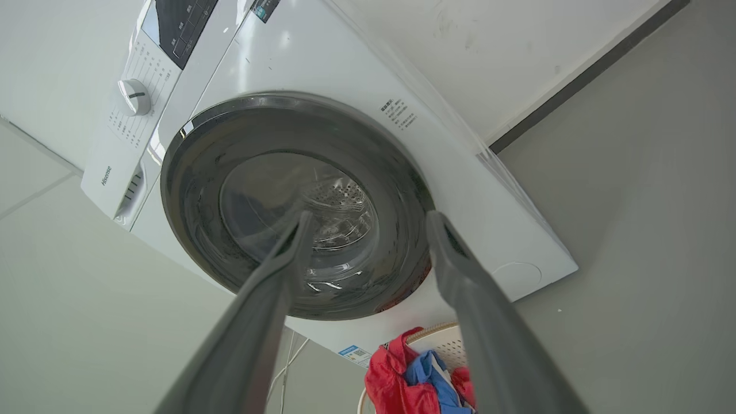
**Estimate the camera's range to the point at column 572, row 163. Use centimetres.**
roughly 74.7 cm

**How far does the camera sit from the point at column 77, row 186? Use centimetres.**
roughly 115.4 cm

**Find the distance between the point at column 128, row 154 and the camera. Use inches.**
roughly 19.4 in

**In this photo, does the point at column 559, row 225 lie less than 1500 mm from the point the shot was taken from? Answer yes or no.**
yes

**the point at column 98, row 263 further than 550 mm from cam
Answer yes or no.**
yes

